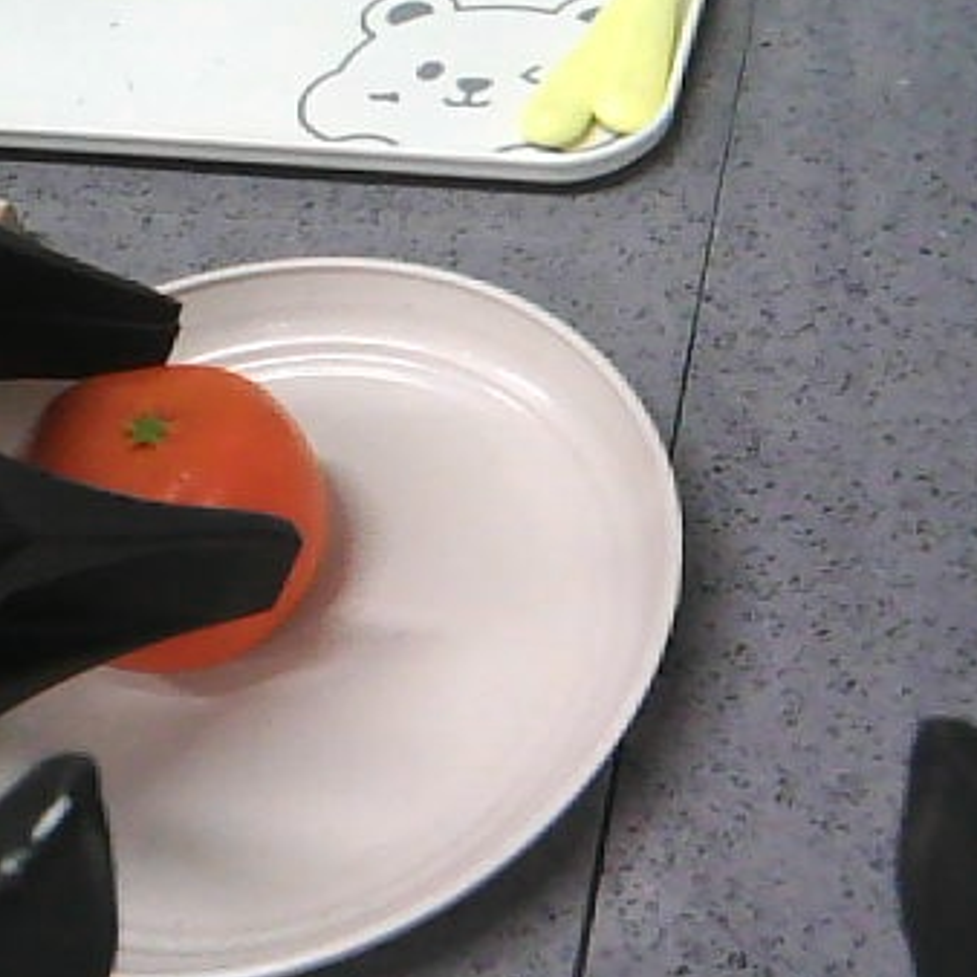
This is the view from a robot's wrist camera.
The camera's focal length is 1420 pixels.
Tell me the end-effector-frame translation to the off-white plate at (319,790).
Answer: left by 0.04 m / down by 0.10 m / forward by 0.16 m
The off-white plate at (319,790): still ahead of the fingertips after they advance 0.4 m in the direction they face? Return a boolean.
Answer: false
